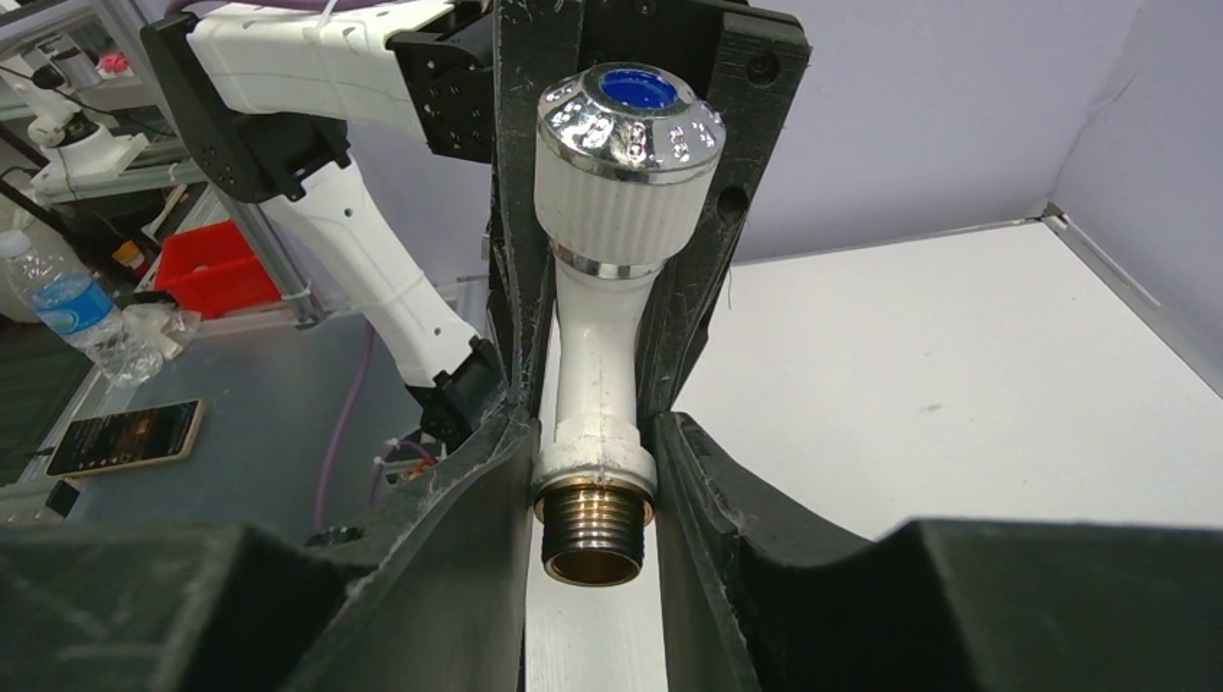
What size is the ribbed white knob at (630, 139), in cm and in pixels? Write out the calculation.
Actual span ≈ 4.4 cm
Edge pixels: (625, 276), (633, 64)
Span in pixels = √((633 − 625)² + (276 − 64)²) = 212 px
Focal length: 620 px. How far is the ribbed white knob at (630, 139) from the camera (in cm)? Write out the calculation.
Depth = focal length × actual span ÷ span in pixels = 620 × 4.4 ÷ 212 = 12.9 cm
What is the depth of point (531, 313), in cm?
15.7
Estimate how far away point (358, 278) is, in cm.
48.6
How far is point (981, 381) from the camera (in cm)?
65.2
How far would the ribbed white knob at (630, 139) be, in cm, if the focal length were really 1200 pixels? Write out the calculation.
Depth = focal length × actual span ÷ span in pixels = 1200 × 4.4 ÷ 212 = 24.9 cm
